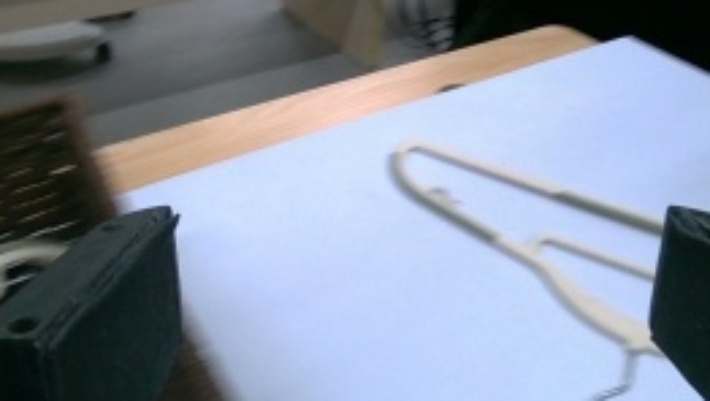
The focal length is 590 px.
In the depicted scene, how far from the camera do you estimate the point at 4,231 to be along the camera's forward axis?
326 millimetres

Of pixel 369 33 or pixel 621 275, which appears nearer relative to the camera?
pixel 621 275

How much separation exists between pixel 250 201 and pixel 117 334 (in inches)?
14.17

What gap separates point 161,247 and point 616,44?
0.71m

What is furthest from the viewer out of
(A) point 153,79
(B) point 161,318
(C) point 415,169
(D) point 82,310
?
(A) point 153,79

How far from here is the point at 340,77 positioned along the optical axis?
1.83 m

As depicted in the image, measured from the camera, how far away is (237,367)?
0.32m

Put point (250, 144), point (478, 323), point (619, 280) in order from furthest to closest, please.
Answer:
1. point (250, 144)
2. point (619, 280)
3. point (478, 323)

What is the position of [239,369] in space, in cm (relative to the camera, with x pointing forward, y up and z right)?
(32.3, -9.3, -6.3)

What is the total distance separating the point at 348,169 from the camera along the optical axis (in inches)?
18.48

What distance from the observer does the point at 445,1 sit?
82.28 inches

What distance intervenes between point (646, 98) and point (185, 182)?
0.45m

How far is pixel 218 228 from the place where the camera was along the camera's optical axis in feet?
1.34

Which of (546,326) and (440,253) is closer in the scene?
(546,326)

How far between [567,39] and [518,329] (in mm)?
498

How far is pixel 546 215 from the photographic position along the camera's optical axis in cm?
44.0

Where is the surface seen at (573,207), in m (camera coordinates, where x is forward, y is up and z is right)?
(0.449, -0.005, 0.166)

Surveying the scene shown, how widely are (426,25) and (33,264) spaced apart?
73.10 inches

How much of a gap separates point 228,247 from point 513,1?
4.446 ft

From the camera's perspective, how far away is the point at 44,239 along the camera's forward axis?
0.34 metres

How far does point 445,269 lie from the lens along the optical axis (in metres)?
0.39

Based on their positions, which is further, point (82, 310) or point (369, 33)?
point (369, 33)

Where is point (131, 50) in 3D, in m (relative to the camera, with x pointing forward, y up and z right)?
(1.887, 0.483, -0.719)
